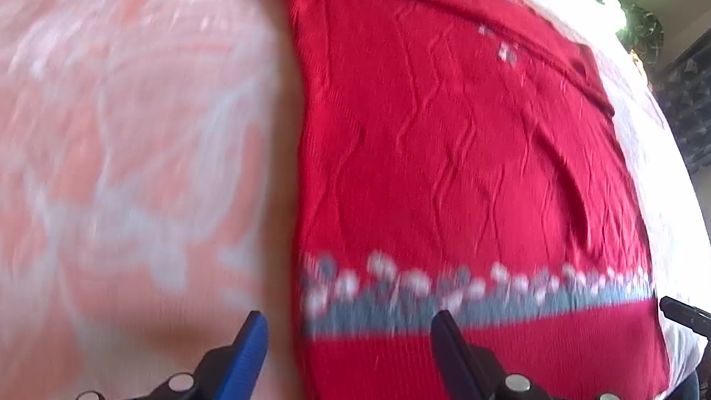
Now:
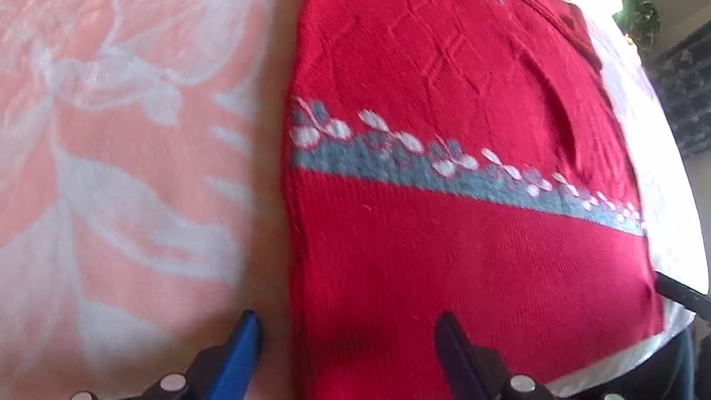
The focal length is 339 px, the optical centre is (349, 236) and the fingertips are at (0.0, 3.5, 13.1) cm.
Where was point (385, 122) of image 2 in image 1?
[392, 265]
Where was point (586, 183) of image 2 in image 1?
[596, 263]
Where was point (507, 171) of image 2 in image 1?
[514, 286]
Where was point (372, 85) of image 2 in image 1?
[379, 220]
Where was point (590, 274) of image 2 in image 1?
[594, 363]
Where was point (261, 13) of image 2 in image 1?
[259, 137]
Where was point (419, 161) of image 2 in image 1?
[426, 304]
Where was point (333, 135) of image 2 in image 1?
[340, 294]
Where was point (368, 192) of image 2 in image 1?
[376, 348]
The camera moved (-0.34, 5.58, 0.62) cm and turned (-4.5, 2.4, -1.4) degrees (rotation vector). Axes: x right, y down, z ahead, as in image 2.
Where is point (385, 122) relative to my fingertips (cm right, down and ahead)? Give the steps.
Same point in image 1: (392, 265)
Lens distortion: small
With the camera's turn undone = (392, 265) rotated by (4.5, -2.4, 1.4) degrees = (377, 239)
Parallax in y = 239 - 122 = 117 px
Pixels from centre = 239 - 236 = 3 px
Depth = (focal length * move down - pixels from centre * move ahead) / parallax = (339 * 5.58 - 3 * 0.62) / 117 = (1891.62 - 1.86) / 117 = 1889.76 / 117 = 16.2 cm
Right of the camera ≈ 1.8 cm
Down from the camera ≈ -5.7 cm
Offset = (right, down, depth) - fingertips = (1.8, -5.7, 16.2) - (0.0, 3.5, 13.1) = (1.8, -9.2, 3.1) cm
Between the fingers? no
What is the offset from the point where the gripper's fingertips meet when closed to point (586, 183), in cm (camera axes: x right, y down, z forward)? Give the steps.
Same point in image 1: (596, 263)
Lens distortion: too large to triangulate
Depth by eye ≈ 23.5 cm
Right of the camera ≈ 20.2 cm
Down from the camera ≈ -4.5 cm
Offset = (right, down, depth) - fingertips = (20.2, -4.5, 23.5) - (0.0, 3.5, 13.1) = (20.2, -8.0, 10.4) cm
Between the fingers? no
